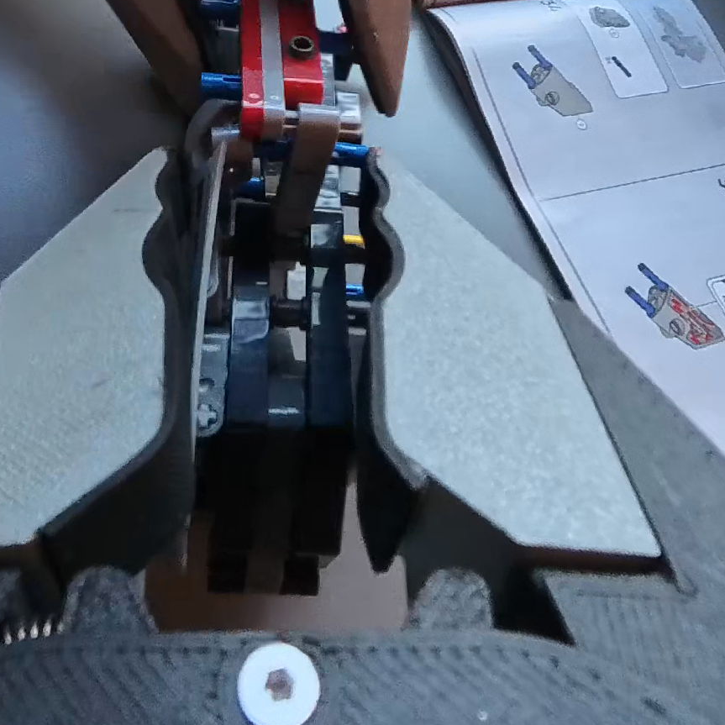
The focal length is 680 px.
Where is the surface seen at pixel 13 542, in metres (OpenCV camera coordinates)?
(-0.033, 0.016, 0.064)

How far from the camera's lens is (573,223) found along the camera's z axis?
0.247 meters

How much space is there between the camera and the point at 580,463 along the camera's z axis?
0.079m

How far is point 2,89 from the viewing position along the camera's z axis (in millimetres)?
202

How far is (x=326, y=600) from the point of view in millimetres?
188

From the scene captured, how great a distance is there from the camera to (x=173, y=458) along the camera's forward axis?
0.252 ft

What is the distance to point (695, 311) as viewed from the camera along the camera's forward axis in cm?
24.9

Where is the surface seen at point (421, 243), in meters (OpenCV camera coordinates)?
(0.008, -0.019, 0.105)

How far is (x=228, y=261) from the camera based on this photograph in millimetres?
134

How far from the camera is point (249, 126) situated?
0.392 ft

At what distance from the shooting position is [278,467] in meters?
0.129

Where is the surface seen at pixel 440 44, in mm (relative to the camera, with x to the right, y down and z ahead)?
(31, -129, 259)
